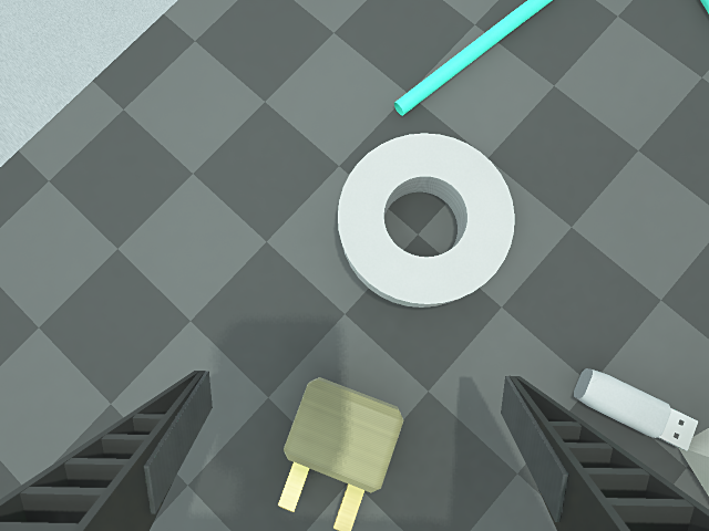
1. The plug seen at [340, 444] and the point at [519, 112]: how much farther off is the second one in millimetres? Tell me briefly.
The gap is 34 mm.
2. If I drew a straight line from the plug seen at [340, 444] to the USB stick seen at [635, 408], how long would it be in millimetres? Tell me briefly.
Just about 110 mm.
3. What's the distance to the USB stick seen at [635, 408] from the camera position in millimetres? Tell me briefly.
The USB stick seen at [635, 408] sits about 165 mm away.
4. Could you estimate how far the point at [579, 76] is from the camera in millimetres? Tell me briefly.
Looks like 198 mm.
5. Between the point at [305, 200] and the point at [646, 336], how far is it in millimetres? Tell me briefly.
About 151 mm.
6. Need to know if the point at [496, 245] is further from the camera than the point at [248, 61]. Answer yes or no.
No
